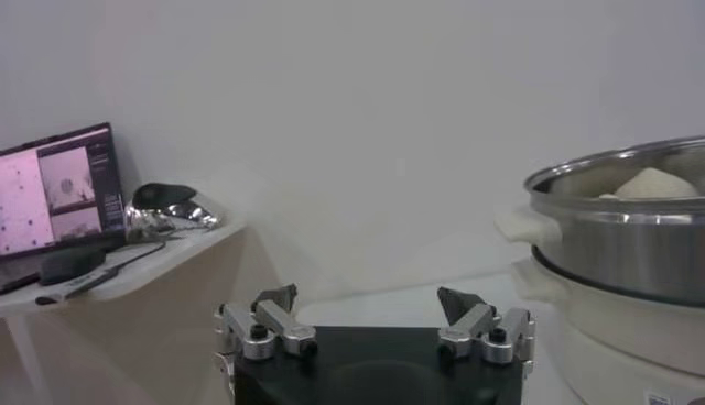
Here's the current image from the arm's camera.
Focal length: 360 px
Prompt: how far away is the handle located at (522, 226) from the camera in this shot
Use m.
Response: about 0.325 m

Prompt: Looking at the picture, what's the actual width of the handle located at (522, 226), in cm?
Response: about 6.0 cm

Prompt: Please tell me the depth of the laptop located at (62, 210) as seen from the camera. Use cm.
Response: about 78.0 cm

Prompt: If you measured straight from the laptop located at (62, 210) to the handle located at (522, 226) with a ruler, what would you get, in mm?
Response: about 909 mm

